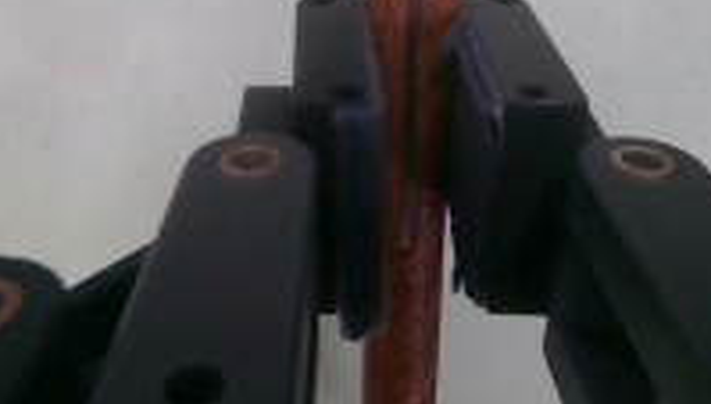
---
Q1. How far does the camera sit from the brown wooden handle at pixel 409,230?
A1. 10.1 cm

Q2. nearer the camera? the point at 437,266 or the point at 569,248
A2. the point at 569,248

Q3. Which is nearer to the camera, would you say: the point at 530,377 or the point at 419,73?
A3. the point at 419,73

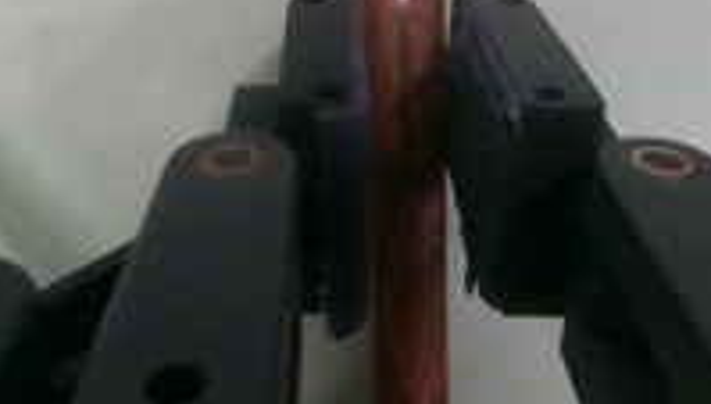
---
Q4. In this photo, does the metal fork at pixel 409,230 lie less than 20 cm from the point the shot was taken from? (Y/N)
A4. Y

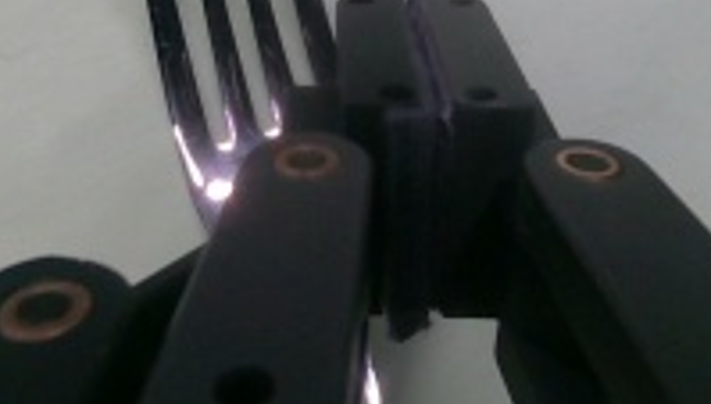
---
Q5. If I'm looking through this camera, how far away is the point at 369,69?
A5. 8.6 cm

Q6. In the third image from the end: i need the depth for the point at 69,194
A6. 14.5 cm

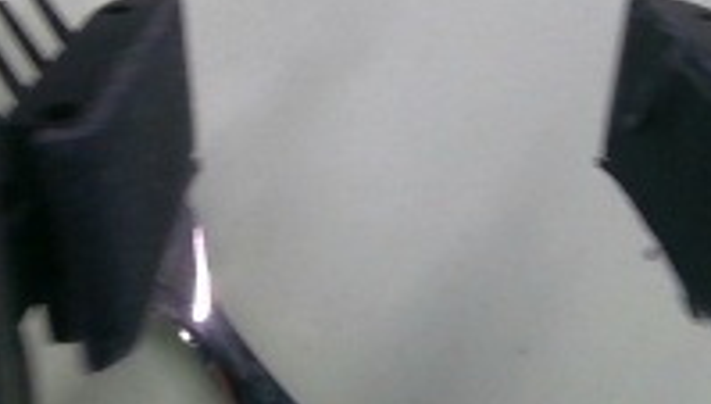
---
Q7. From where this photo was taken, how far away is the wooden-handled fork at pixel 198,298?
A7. 14.0 cm

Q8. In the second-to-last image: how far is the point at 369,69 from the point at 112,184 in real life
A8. 3.8 cm

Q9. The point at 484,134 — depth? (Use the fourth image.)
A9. 16.0 cm

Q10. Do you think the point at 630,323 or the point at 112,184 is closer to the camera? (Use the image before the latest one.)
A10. the point at 630,323

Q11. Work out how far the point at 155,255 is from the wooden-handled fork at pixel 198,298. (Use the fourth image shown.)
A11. 4.5 cm

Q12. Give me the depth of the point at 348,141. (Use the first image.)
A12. 8.2 cm

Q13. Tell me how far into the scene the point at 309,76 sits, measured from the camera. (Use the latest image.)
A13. 15.0 cm

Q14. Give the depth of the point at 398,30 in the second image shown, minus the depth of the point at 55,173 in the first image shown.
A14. -5.2 cm

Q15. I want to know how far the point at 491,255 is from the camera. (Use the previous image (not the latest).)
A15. 8.7 cm

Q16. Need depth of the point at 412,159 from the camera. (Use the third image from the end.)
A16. 9.4 cm

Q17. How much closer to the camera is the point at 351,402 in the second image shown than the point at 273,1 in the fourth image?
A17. 2.8 cm

